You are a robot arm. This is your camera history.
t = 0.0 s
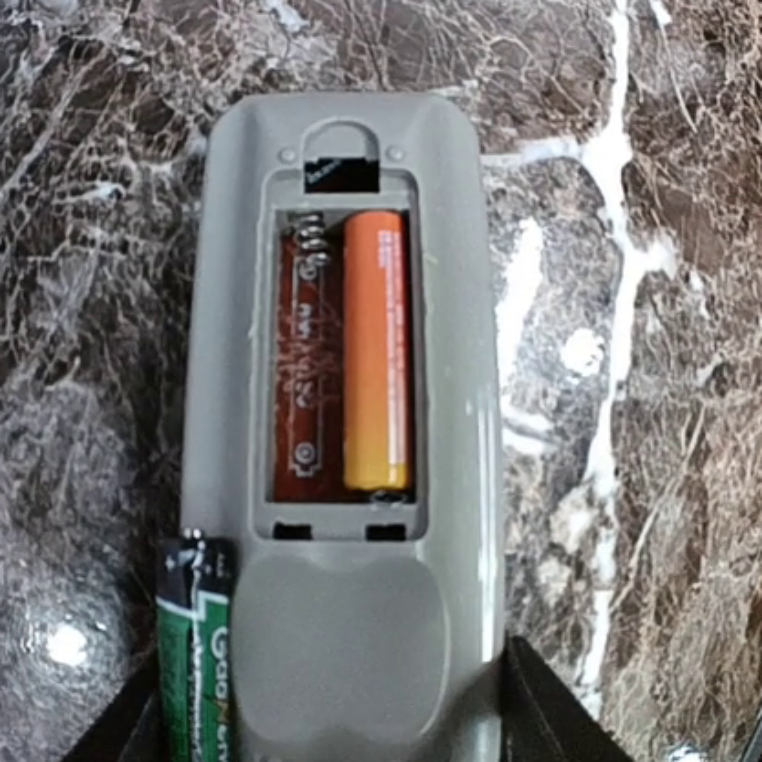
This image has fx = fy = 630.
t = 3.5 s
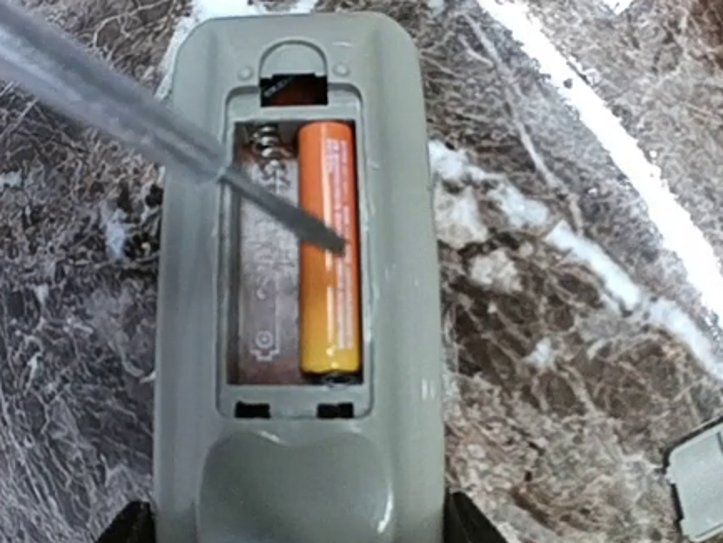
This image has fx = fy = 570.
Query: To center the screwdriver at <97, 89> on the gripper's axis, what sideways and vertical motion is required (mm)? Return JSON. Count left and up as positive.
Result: {"left_mm": 22, "up_mm": 76}
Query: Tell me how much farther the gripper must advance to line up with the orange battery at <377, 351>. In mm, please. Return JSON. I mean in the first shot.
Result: {"answer_mm": 13}
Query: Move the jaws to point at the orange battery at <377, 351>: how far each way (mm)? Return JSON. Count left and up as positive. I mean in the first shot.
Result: {"left_mm": -4, "up_mm": 52}
